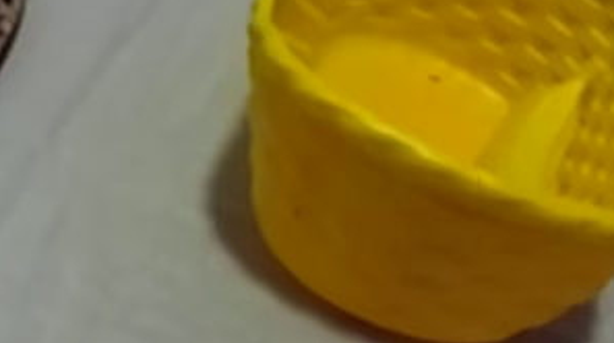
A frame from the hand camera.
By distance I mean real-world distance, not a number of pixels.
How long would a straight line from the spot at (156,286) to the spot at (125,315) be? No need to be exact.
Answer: 2 centimetres.
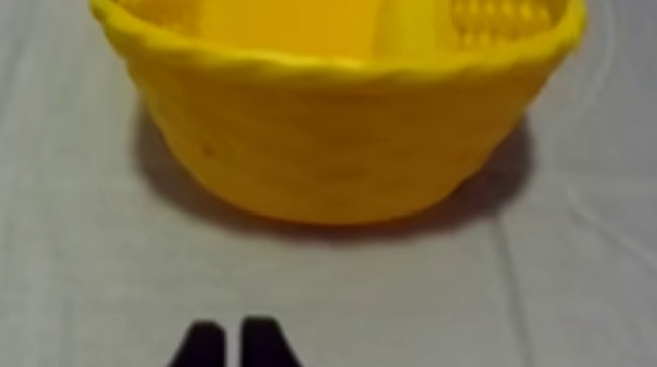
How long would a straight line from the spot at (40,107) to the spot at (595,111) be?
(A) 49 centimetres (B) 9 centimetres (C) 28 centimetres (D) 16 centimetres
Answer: (C) 28 centimetres
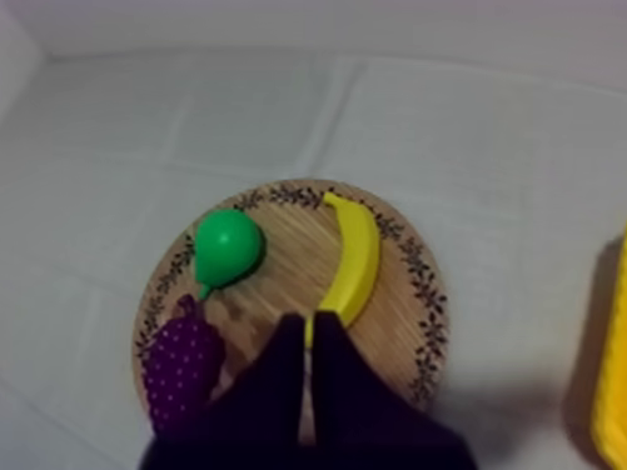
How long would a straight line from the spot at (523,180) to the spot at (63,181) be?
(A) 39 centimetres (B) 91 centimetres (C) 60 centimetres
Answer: (C) 60 centimetres
